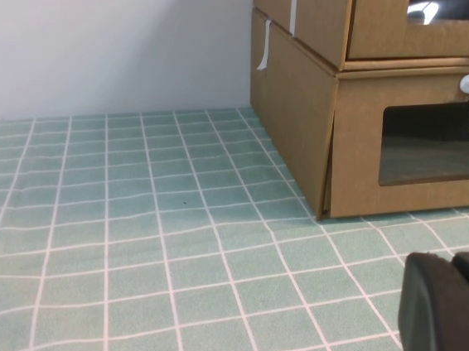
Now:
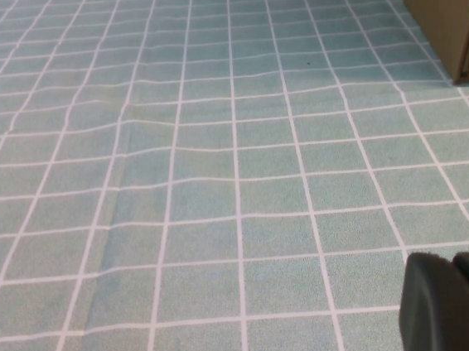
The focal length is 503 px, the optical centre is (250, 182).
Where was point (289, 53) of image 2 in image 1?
[166, 192]
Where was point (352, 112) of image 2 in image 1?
[226, 253]
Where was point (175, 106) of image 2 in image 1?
[42, 255]
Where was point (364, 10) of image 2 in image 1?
[236, 148]
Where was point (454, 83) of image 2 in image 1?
[317, 219]
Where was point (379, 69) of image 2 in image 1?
[250, 207]
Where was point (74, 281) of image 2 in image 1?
out of view
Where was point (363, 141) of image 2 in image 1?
[237, 285]
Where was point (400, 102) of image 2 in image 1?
[270, 241]
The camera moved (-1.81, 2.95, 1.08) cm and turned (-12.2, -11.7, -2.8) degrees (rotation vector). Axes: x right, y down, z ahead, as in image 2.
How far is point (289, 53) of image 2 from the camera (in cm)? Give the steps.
In image 1: (166, 192)
Lens distortion: small
With the camera's turn undone = (166, 192) rotated by (12.2, 11.7, 2.8) degrees = (271, 82)
Shift in y = 82 − 53 = 29 px
Pixels from centre = 82 − 182 = -100 px
Depth = (focal length × move down − pixels from centre × move ahead) ÷ shift = (503 × 2.95 − (-100) × 1.08) ÷ 29 = (1483.85 − (-108)) ÷ 29 = 1591.85 ÷ 29 = 54.9 cm
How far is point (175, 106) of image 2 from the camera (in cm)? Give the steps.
In image 1: (42, 255)
Lens distortion: small
With the camera's turn undone = (42, 255) rotated by (12.2, 11.7, 2.8) degrees = (155, 139)
Shift in y = 139 − 106 = 33 px
Pixels from centre = 139 − 182 = -43 px
Depth = (focal length × move down − pixels from centre × move ahead) ÷ shift = (503 × 2.95 − (-43) × 1.08) ÷ 33 = (1483.85 − (-46.44)) ÷ 33 = 1530.29 ÷ 33 = 46.4 cm
